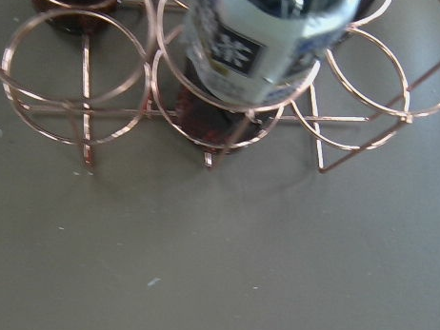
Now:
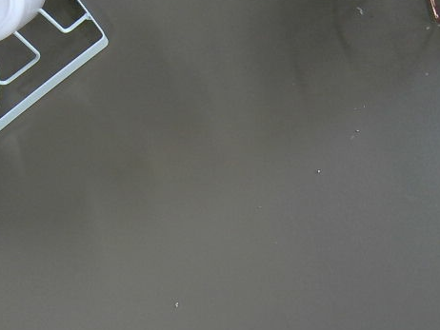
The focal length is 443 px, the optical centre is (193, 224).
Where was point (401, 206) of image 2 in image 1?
out of view
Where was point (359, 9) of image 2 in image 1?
out of view
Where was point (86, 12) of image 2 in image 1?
out of view
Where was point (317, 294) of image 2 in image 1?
out of view
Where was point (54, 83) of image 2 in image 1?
out of view
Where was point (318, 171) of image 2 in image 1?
out of view
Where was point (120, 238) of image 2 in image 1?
out of view
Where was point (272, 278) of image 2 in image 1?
out of view
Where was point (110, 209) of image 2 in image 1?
out of view
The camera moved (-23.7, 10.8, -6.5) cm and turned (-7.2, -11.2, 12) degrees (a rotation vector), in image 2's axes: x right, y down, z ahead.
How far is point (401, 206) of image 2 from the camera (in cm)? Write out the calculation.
Same point in image 1: out of view, so can't triangulate
Depth by eye ≈ 38.6 cm
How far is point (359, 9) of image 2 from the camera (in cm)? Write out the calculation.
Same point in image 1: out of view, so can't triangulate
Depth by eye ≈ 39.2 cm
